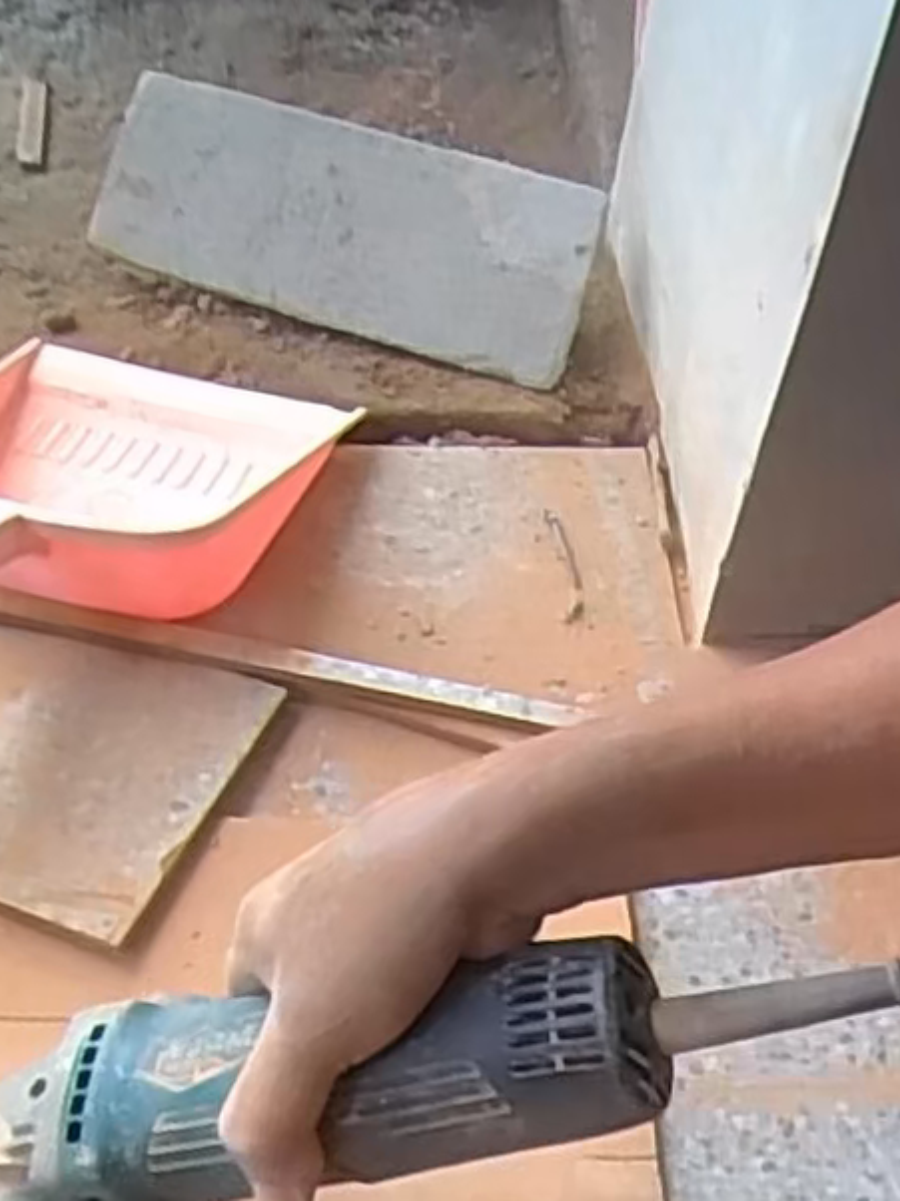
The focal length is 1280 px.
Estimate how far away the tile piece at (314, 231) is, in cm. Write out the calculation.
Endpoints: (108, 156), (585, 293)
True span ≈ 33.2 cm
Span in the image = sqrt((585 - 108)^2 + (293 - 156)^2) = 496 px
Distance from the camera = focal length * true span / span in the image = 1280 * 33.2 / 496 = 85.7 cm
